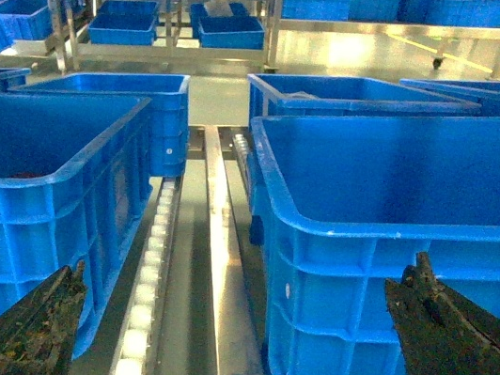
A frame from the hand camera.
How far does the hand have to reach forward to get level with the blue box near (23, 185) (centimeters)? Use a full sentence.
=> Along the gripper's pointing direction, the blue box near (23, 185) lies ahead of the fingertips by 13.5 centimeters.
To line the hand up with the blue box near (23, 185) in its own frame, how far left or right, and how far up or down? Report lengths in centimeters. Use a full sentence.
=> To center the blue box near (23, 185) on the tool axis, the gripper moves 12.5 centimeters left and 4.6 centimeters down.
